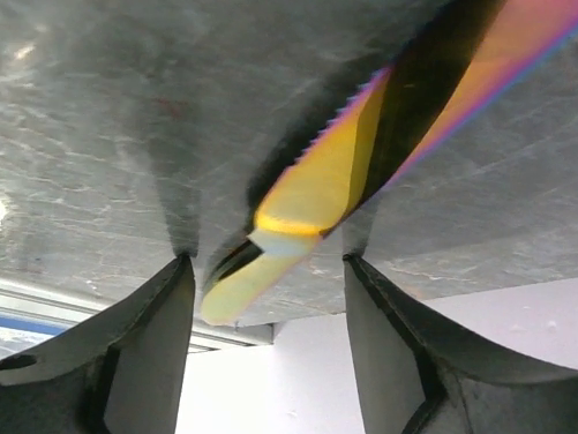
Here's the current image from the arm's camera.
3D distance between point (315, 79) and point (75, 262) (centimeters):
11
the gold-and-pink serrated knife located at (434, 81) distance to camera (centimeters):
7
point (68, 293) distance from viewpoint (centimeters):
19
estimated depth of point (402, 98) (centimeters):
7
camera depth of point (259, 172) (centimeters):
10
nearer to lens (point (75, 262) / point (315, 79)):
point (315, 79)
camera range to point (470, 146) (centimeters):
9
viewer distance to point (285, 226) (centimeters):
11
